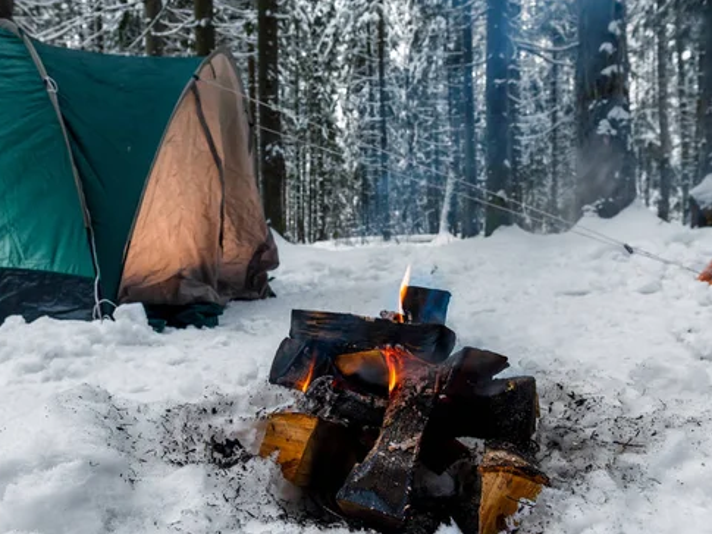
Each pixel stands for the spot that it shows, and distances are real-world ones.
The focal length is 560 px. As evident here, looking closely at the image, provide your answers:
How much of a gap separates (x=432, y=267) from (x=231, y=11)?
8891mm

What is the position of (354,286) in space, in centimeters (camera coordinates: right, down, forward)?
(-2, 22, 628)

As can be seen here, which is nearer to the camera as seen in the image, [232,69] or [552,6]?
[232,69]

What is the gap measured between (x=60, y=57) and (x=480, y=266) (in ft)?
15.8

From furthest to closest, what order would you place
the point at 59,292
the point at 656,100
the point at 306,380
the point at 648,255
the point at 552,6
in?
the point at 656,100 > the point at 552,6 > the point at 648,255 > the point at 59,292 > the point at 306,380

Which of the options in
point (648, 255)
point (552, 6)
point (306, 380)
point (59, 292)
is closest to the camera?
point (306, 380)

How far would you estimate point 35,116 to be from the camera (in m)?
4.61

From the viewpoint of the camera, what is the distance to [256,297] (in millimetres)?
5963

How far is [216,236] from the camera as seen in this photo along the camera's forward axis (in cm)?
550

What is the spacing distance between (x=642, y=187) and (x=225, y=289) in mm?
33022

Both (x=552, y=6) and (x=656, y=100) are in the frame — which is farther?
(x=656, y=100)

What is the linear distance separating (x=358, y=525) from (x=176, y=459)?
742mm

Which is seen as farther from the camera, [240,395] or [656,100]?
[656,100]

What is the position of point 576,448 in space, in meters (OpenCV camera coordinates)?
(0.90, 0.74, 2.36)

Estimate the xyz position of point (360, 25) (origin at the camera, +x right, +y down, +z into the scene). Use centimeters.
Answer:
(13, -811, 1892)

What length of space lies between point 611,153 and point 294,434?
6.09 metres

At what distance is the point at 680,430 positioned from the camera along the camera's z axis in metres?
2.38

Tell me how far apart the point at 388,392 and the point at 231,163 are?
169 inches

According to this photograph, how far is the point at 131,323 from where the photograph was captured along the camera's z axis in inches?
157

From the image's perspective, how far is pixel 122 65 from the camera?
535 centimetres

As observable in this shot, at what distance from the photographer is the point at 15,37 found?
4886 millimetres

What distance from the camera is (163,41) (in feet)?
39.1

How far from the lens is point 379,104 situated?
67.3 feet
